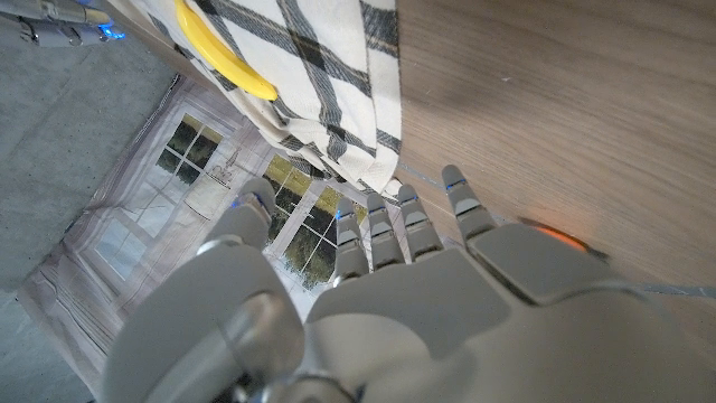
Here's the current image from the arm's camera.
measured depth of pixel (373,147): 15.4 inches.
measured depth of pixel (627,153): 6.3 inches.
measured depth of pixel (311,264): 26.2 inches.
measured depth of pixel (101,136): 32.5 inches.
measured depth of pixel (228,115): 32.6 inches.
